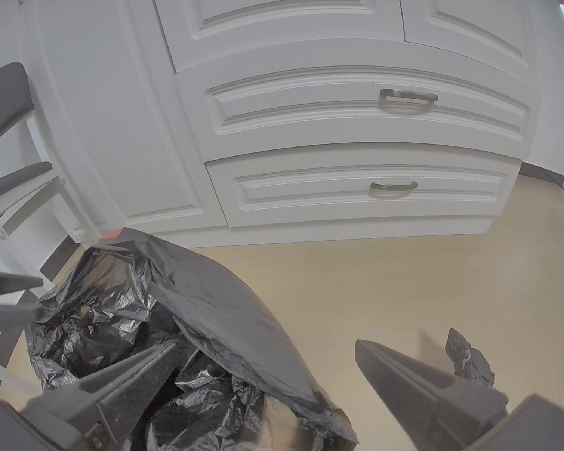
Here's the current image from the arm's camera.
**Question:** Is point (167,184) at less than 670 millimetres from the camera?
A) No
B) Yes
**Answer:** B)

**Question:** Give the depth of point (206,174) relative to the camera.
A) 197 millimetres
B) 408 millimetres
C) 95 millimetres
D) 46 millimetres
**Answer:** B)

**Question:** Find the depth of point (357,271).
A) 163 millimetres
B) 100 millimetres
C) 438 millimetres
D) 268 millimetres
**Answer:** C)

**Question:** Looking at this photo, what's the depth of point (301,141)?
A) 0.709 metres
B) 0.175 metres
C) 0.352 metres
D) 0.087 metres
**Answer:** C)

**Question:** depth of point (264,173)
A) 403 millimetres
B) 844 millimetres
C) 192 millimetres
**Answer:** A)

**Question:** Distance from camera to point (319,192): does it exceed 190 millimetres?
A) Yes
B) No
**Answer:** A)

